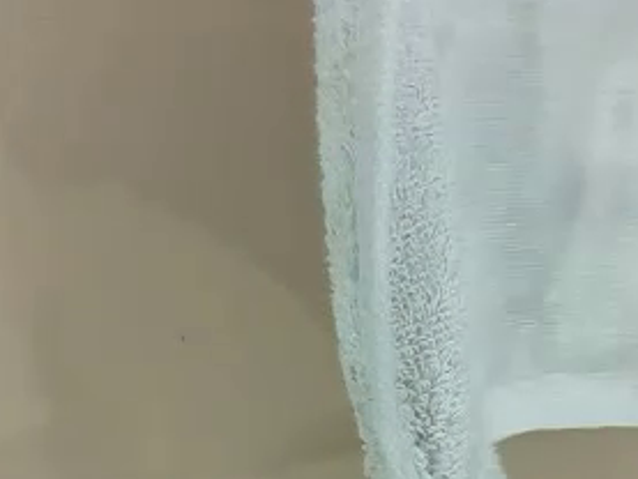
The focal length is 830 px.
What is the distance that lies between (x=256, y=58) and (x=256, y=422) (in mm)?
113

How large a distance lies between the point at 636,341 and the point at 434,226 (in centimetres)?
13.7

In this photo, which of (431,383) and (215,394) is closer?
(431,383)

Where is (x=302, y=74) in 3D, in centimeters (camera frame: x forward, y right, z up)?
(24.0, -0.5, 4.8)

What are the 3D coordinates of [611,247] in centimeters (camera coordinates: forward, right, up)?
(25.0, 9.1, -0.1)

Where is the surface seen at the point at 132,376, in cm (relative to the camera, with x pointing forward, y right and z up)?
(26.0, -6.0, -4.2)

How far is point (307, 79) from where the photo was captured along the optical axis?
0.788 ft

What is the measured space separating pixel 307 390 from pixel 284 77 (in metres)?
0.10

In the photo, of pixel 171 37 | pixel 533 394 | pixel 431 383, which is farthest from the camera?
pixel 533 394

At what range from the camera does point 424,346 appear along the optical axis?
0.15 metres

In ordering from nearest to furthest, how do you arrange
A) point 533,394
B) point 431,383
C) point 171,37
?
point 431,383 → point 171,37 → point 533,394

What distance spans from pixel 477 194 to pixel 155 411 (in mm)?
122

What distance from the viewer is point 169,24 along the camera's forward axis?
237 millimetres

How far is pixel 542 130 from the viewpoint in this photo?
0.24m

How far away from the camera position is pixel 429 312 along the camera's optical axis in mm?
150

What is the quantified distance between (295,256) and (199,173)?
38 millimetres

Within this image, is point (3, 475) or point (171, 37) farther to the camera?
point (3, 475)

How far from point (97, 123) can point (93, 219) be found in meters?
0.03

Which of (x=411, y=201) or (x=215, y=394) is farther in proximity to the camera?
(x=215, y=394)

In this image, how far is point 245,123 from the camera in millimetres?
243

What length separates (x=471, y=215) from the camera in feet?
0.81

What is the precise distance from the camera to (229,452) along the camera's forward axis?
26.6cm

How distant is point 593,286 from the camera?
0.25m
